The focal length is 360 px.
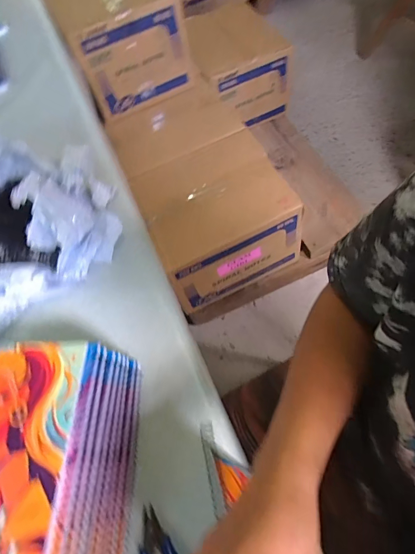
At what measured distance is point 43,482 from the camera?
12.26 inches

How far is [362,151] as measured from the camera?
1505 millimetres

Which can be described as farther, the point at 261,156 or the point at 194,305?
the point at 194,305

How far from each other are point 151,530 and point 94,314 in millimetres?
238

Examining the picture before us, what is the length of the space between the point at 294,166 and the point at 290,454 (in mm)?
1252

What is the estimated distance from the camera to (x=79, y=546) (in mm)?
310

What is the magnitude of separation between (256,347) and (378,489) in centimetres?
86.4

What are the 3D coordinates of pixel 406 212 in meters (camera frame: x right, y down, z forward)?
(0.132, -0.044, 0.231)

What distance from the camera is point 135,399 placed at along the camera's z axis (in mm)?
412

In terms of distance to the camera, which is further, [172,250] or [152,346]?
[172,250]

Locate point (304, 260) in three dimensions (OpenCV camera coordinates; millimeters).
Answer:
(331, -60, 1205)

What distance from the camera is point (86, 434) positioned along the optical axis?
0.333 meters

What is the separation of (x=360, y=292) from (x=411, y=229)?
8.8cm

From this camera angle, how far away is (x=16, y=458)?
32.2 cm

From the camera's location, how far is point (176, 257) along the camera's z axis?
0.893 m

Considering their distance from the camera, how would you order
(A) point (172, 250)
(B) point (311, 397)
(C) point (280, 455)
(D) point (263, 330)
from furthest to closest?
1. (D) point (263, 330)
2. (A) point (172, 250)
3. (B) point (311, 397)
4. (C) point (280, 455)

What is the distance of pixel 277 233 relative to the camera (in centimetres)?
97.1

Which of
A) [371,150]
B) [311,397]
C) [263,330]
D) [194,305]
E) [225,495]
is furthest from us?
[371,150]

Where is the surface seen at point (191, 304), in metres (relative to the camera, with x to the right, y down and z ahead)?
(-0.047, 0.076, 1.083)

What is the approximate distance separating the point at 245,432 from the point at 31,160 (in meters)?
0.473

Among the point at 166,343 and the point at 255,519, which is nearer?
the point at 255,519

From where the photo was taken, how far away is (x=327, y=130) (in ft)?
5.216

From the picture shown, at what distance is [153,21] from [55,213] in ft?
2.658
